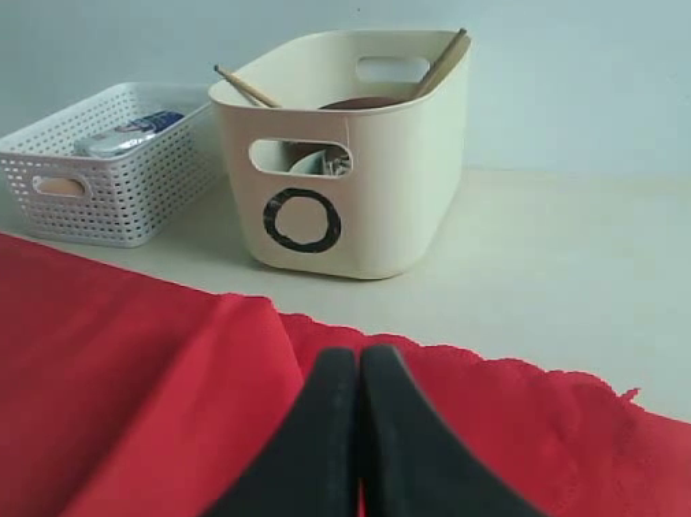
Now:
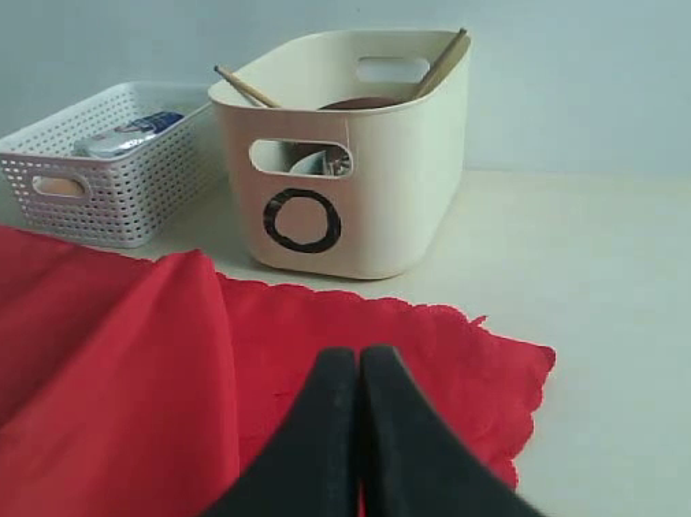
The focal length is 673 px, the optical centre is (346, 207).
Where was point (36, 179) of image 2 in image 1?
[36, 179]
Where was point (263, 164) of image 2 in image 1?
[263, 164]
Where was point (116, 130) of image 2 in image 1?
[117, 130]
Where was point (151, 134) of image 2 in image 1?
[151, 134]
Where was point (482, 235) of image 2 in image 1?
[482, 235]
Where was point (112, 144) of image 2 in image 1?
[112, 143]
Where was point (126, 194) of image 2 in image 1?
[126, 194]
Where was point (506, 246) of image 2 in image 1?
[507, 246]
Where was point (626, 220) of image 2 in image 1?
[625, 220]
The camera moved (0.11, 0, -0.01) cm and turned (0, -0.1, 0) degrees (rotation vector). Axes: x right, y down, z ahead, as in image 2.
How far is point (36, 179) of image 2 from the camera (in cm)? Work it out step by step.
In image 1: (36, 179)
Lens distortion: small
Corrected for the turn = (36, 179) rotated by (0, 0.1, 0) degrees = (37, 179)
Parallax in x = 37 − 36 = 1 px, too small to triangulate
Depth ≈ 57.8 cm
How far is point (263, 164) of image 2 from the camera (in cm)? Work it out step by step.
In image 1: (263, 164)
Lens distortion: small
Corrected for the turn = (263, 164) rotated by (0, 0.1, 0) degrees = (264, 164)
Parallax in x = 264 − 263 = 1 px, too small to triangulate
Depth ≈ 49.2 cm
